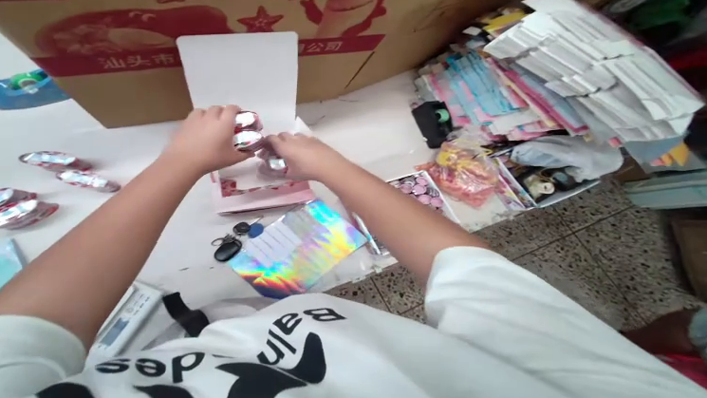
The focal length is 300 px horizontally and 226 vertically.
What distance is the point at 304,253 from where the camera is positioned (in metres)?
0.654

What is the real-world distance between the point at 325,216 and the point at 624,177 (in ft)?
8.266

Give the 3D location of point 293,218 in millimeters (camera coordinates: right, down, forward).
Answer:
(-132, 54, 661)

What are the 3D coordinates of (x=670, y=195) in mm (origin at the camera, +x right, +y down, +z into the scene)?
(1837, -65, 2173)

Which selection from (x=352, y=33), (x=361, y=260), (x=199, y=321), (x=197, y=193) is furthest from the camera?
(x=361, y=260)

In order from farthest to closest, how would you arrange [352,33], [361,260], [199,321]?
1. [361,260]
2. [352,33]
3. [199,321]

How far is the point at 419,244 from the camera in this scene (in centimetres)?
36.2

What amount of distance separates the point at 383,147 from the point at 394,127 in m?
0.085

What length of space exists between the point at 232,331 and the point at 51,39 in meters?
0.480

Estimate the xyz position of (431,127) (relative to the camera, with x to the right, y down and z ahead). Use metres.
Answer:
(0.202, -0.248, 0.799)

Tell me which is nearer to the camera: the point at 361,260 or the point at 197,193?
the point at 197,193

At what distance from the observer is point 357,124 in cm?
77.4

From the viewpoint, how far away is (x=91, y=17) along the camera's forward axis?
9.97 inches

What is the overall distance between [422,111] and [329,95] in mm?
251

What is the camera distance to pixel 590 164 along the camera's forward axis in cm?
80.8

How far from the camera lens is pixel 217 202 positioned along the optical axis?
22.69 inches

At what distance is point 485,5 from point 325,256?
803 mm

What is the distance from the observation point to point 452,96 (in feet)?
2.586

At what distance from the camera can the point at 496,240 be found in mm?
1757

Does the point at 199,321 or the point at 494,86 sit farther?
the point at 494,86

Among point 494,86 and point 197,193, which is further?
point 494,86

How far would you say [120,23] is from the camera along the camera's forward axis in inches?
10.88

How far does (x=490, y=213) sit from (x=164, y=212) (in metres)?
0.779
